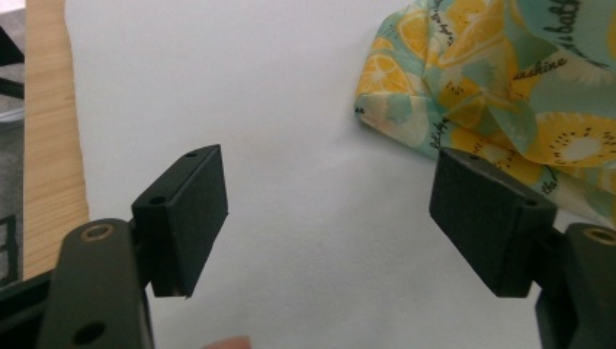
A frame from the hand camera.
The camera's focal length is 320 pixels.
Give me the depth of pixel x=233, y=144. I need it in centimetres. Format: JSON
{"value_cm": 18.5}
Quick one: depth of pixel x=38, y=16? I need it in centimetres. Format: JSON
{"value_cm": 28.5}
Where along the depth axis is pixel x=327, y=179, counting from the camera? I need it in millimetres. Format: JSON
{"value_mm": 173}
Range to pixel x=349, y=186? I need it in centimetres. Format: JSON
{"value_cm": 17.0}
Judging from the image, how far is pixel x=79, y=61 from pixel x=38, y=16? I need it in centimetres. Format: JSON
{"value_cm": 11.7}
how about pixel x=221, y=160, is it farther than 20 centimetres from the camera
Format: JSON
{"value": false}
